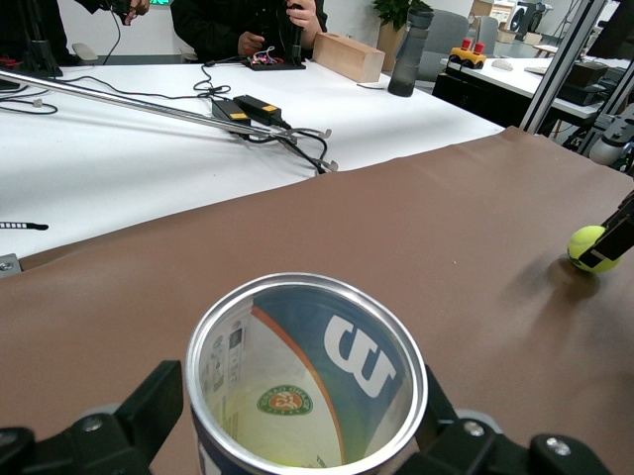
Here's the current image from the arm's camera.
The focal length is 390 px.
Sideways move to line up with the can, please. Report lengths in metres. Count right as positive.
+0.004

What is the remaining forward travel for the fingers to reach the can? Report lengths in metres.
0.009

